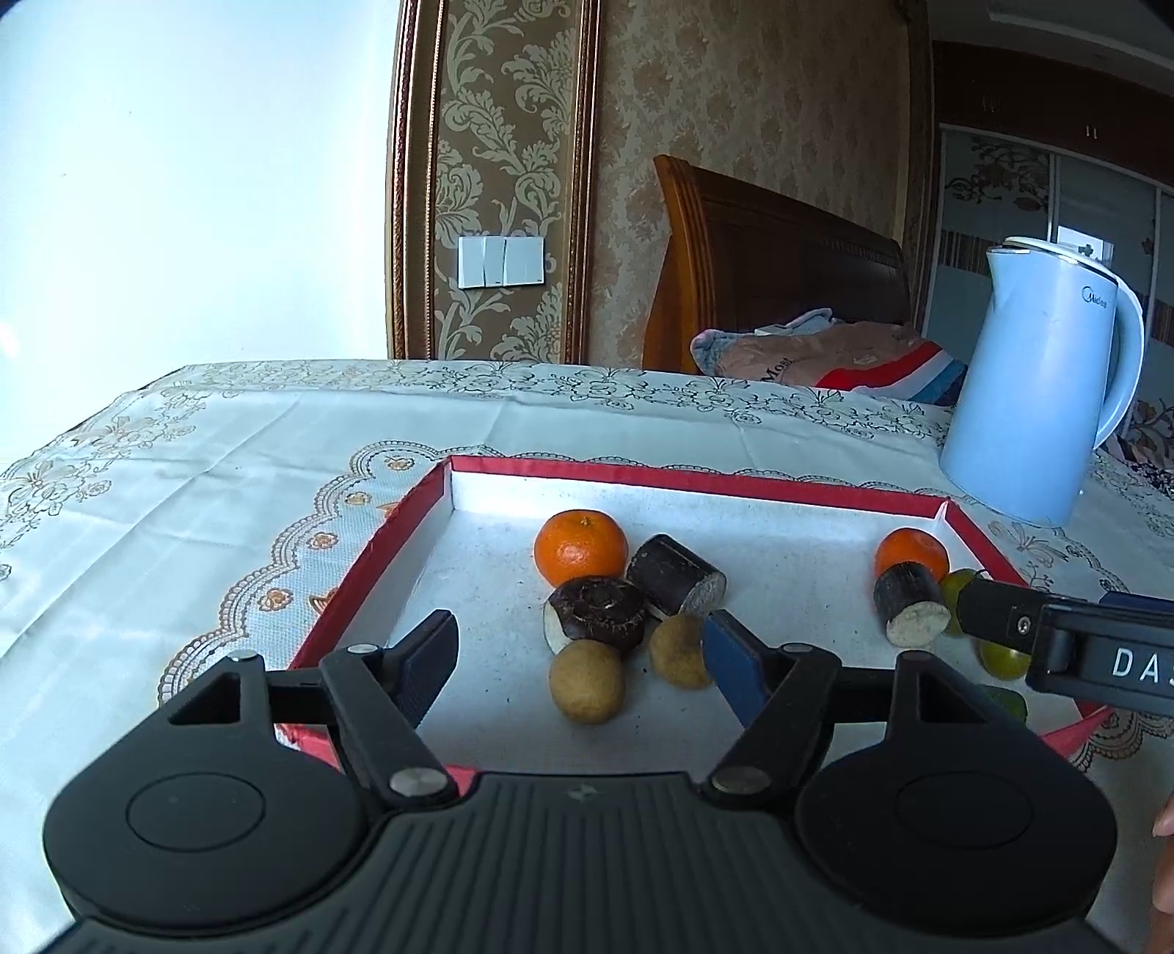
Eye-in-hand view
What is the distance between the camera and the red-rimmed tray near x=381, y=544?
Its depth is about 9.1 in.
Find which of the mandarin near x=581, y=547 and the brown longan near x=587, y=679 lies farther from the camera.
The mandarin lies farther out.
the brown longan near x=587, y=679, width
Best guess: 1.1 in.
